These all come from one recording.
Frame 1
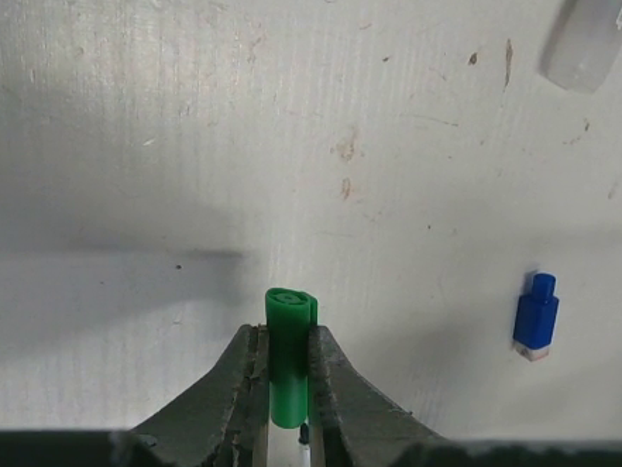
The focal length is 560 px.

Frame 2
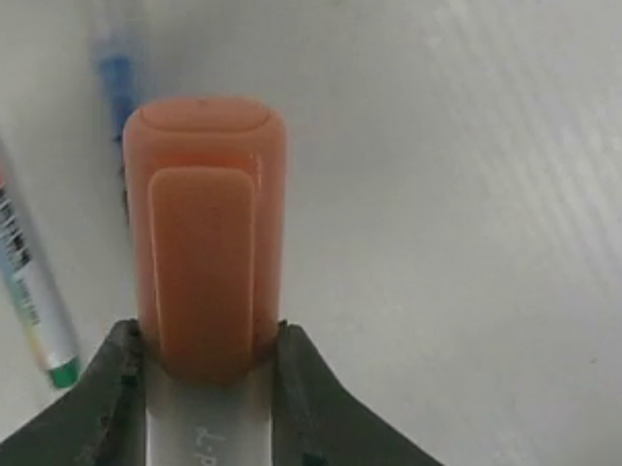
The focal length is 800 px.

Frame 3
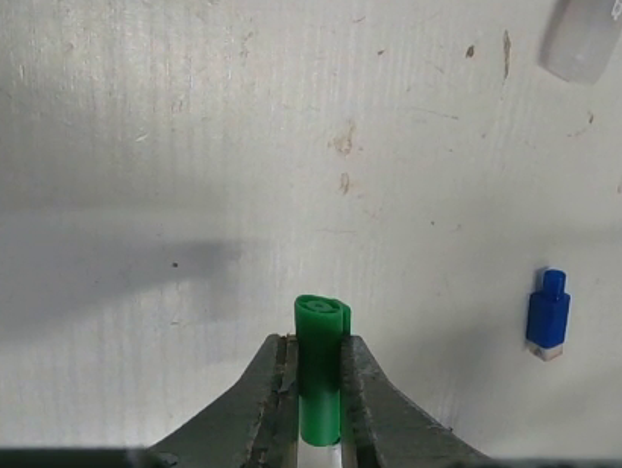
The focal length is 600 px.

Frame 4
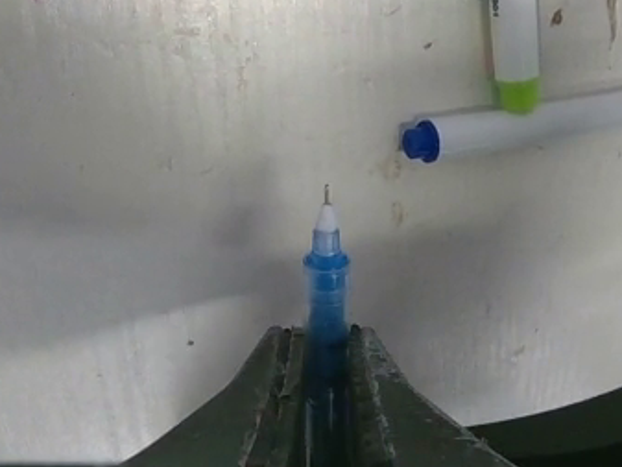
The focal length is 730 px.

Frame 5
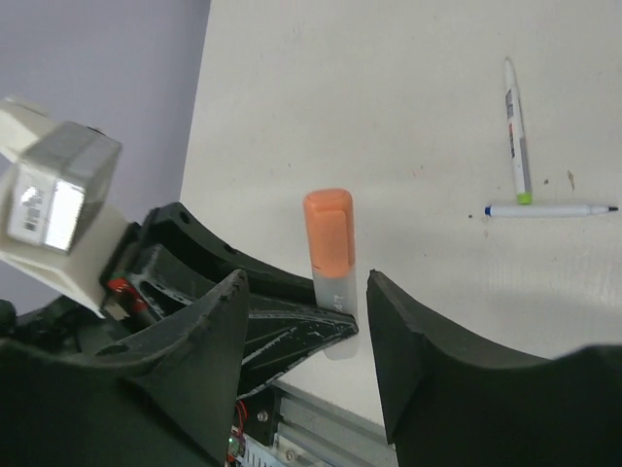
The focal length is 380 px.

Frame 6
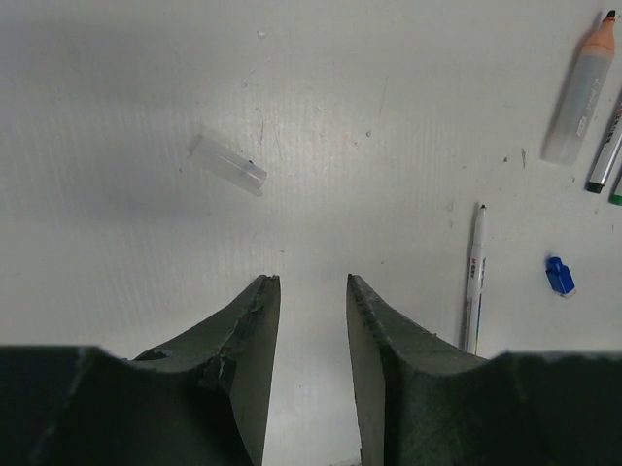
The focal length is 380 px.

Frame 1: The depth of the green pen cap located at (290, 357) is 14.0 centimetres.
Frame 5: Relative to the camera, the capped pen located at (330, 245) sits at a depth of 18.6 centimetres.
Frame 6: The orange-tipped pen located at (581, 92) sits 26.1 centimetres from the camera.
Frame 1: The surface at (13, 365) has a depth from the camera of 14.0 centimetres.
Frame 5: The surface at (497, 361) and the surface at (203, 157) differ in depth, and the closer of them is the surface at (497, 361).
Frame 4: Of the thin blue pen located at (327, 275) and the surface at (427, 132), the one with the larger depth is the surface at (427, 132).
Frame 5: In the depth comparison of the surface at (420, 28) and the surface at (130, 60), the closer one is the surface at (420, 28).
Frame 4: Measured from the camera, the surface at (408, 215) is 17.7 centimetres away.
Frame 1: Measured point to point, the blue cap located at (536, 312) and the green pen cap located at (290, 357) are 14.3 centimetres apart.
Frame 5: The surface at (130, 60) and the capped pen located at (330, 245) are 71.5 centimetres apart.
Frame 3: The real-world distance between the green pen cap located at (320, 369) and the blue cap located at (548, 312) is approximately 14.4 centimetres.
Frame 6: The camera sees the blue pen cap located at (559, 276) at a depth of 30.7 centimetres.
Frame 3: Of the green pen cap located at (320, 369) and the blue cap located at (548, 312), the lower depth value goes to the green pen cap.
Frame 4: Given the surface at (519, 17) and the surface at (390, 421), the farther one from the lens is the surface at (519, 17).
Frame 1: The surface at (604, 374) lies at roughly 31.3 centimetres from the camera.
